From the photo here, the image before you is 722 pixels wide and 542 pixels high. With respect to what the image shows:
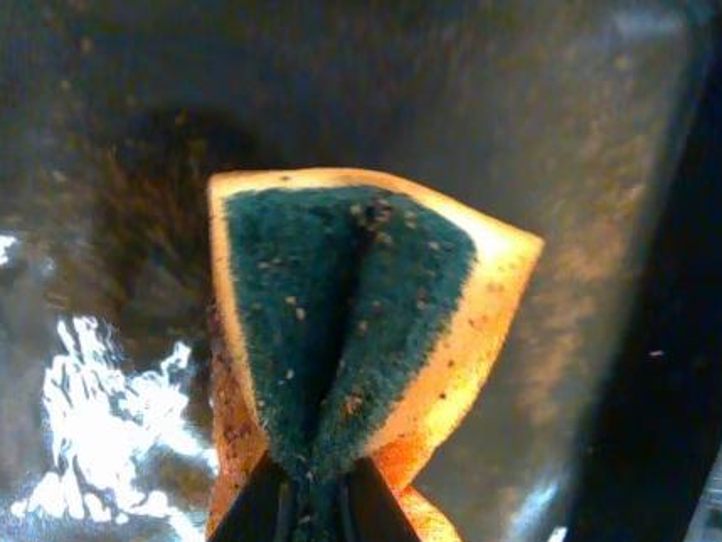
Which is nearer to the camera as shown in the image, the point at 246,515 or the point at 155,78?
the point at 246,515

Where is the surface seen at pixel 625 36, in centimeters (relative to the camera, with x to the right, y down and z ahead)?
(6.7, -6.0, 14.5)

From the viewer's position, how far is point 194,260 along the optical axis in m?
0.13

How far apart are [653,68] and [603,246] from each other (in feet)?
0.16

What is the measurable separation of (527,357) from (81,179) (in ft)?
0.41

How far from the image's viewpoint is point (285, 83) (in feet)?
0.41

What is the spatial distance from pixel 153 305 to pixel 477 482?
0.344 feet

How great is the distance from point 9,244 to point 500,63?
0.404ft

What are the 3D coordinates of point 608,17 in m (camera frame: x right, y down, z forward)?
(0.062, -0.064, 0.143)

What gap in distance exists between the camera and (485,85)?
0.14 m

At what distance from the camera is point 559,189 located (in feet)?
0.49

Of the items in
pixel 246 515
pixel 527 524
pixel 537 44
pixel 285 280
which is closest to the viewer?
pixel 246 515

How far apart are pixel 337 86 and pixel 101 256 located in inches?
2.65

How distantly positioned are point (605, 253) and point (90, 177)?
135 millimetres

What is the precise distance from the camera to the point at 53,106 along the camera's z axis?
11.2 cm

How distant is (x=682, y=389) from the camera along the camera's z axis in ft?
0.47

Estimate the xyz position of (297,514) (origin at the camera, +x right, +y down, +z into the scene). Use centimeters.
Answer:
(-0.9, 3.3, 7.4)

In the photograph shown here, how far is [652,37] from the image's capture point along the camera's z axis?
0.15 meters

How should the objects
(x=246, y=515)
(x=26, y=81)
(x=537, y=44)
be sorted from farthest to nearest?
(x=537, y=44)
(x=26, y=81)
(x=246, y=515)

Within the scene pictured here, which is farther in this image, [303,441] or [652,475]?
[652,475]

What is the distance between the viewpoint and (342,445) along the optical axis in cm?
7.8

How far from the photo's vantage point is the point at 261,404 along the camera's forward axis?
8.0 cm

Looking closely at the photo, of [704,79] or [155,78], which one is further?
[704,79]
